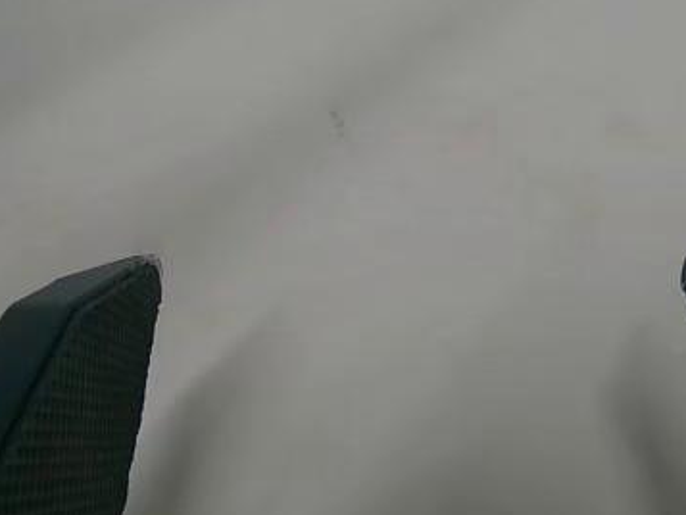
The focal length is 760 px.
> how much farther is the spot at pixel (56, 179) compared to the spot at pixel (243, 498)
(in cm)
6.5
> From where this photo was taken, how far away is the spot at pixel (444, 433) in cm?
13.5
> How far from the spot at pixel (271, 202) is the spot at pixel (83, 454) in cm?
11.5
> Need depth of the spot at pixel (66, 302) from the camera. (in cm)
7.8
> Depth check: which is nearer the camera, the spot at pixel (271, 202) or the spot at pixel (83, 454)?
spot at pixel (83, 454)
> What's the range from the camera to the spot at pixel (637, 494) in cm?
12.4
